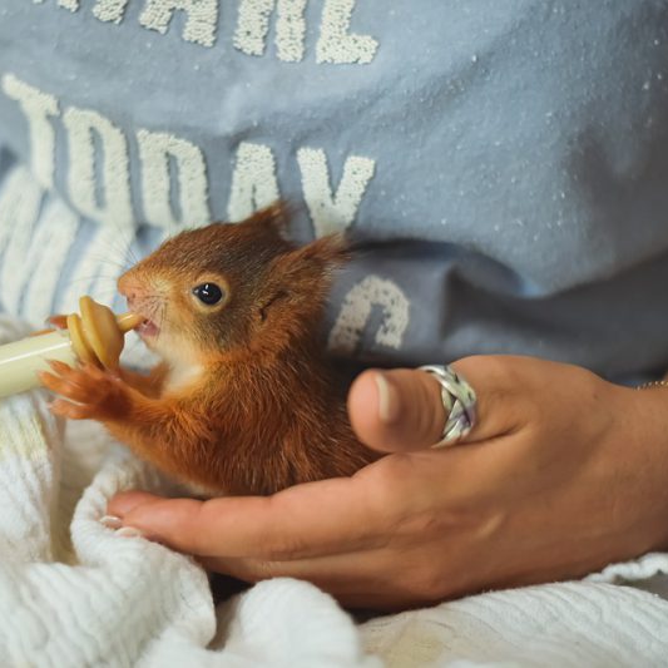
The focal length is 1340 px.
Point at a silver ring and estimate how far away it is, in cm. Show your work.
Position in the image: (454, 404)
Opposite edges: (446, 365), (461, 439)
Apparent size = √((461 − 446)² + (439 − 365)²) = 76 px
Real size ≈ 2.1 cm
Distance from the camera = focal length × real size ÷ apparent size = 1340 × 2.1 ÷ 76 = 37.0 cm
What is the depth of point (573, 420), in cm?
40.0
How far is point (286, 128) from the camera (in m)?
0.417
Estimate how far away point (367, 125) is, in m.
0.413
